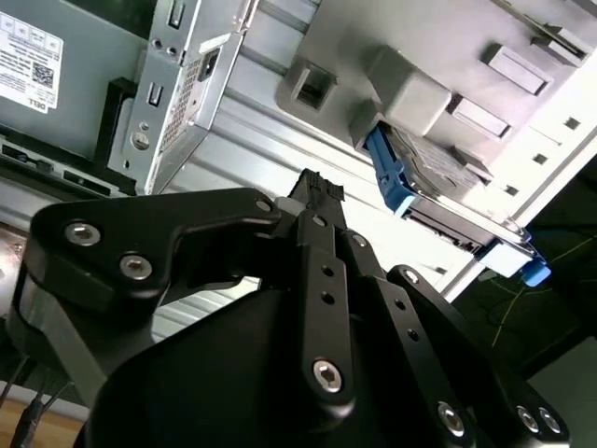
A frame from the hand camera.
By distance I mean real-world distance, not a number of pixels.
How far are the spot at pixel [316, 327] and the spot at pixel [502, 229] from each other? Tell me briefly. roughly 8.1 inches
how far the spot at pixel [416, 142] from the spot at pixel [594, 90]
Tell me briefly. roughly 7.0 inches
Depth estimate for the spot at pixel [193, 361], please. Tell me briefly. About 2.5 inches.
What depth would a depth sensor at the camera report for the spot at pixel [594, 90]? Tell me briefly. Looks like 12.8 inches.
How much distance separates the camera from the spot at pixel [416, 142]? Tell me briefly. Estimated at 11.9 inches.
Tell me the distance between the camera and the spot at pixel [316, 327]. Answer in a sentence. The camera is 2.9 inches from the spot at pixel [316, 327].
